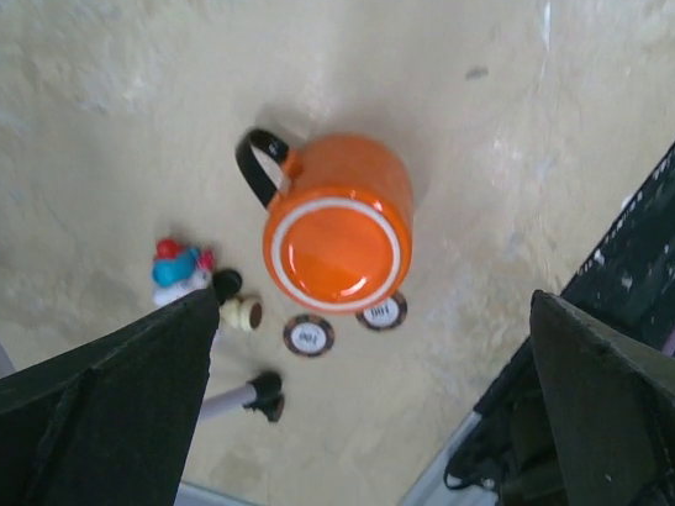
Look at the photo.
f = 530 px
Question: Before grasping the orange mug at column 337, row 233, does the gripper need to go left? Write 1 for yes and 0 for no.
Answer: 1

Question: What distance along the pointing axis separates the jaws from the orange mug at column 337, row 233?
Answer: 10.0 centimetres in the pointing direction.

